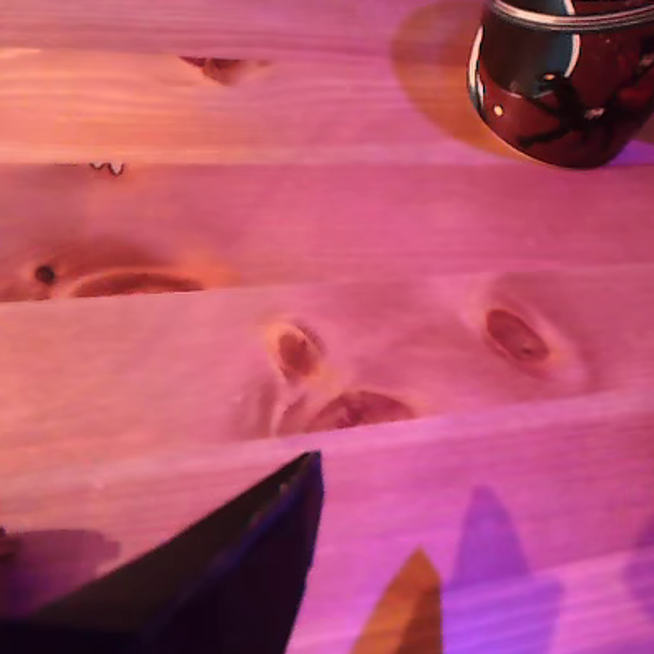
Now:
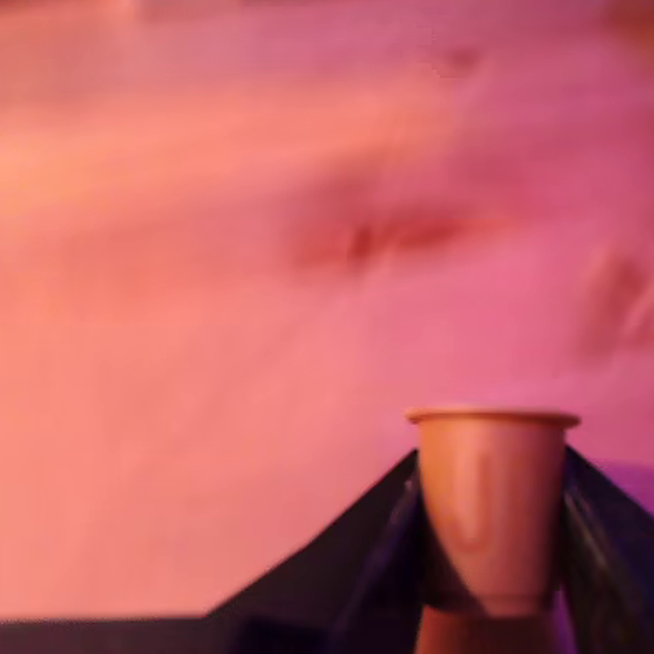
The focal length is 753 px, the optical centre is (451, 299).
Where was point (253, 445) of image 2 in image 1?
out of view
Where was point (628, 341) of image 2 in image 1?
[304, 395]
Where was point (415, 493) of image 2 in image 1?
on the gripper
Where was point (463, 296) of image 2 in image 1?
[163, 315]
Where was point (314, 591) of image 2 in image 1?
on the gripper
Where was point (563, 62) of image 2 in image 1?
[369, 48]
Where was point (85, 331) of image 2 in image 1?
out of view
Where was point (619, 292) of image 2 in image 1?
[317, 340]
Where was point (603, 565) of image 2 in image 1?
on the gripper
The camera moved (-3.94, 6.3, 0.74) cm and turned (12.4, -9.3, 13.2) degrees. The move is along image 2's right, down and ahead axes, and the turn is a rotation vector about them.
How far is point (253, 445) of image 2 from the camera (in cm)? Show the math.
Match in image 1: out of view, so can't triangulate
Depth by eye ≈ 16.5 cm
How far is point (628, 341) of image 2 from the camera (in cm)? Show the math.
Match in image 1: (304, 395)
Lens distortion: small
Corrected for the turn = (304, 395) rotated by (-12.4, 9.3, -13.2) degrees = (469, 583)
Parallax in y = 583 - 341 = 242 px
Pixels from centre = 583 - 299 = 284 px
Depth = (focal length × move down - pixels from centre × move ahead) / parallax = (753 × 6.3 - 284 × 0.74) / 242 = (4743.9 - 210.16) / 242 = 4533.74 / 242 = 18.7 cm
